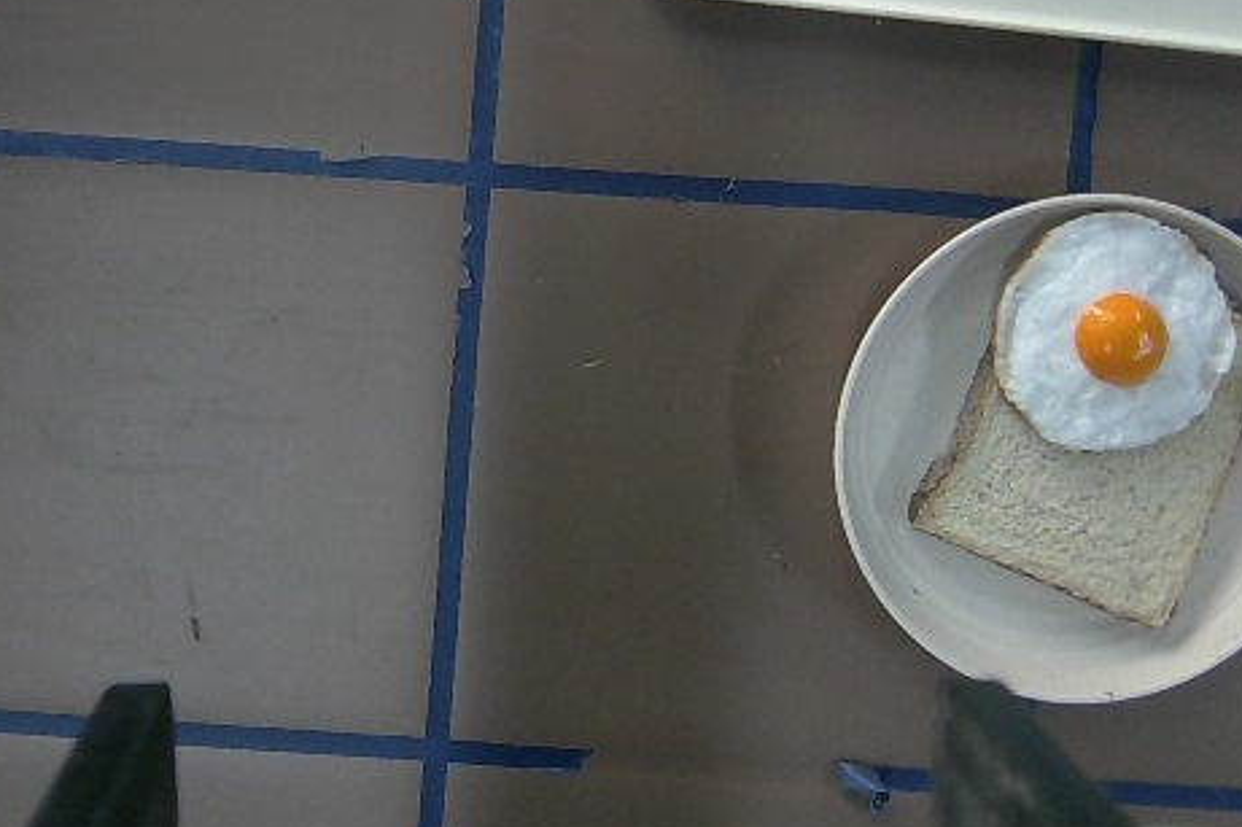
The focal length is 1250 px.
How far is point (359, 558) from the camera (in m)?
0.514
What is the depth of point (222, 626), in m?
0.516
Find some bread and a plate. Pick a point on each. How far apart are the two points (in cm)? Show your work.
Bread: pixel (1105, 529), depth ~ 49.0 cm
Plate: pixel (982, 618), depth ~ 50.2 cm
Offset in the image plane ~ 5.8 cm
Depth offset = 50.2 - 49.0 = 1.2 cm
Straight-line distance = sqrt(offset in the image plane**2 + depth offset**2) = sqrt(5.8**2 + 1.2**2) = 5.9 cm
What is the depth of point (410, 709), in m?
0.517
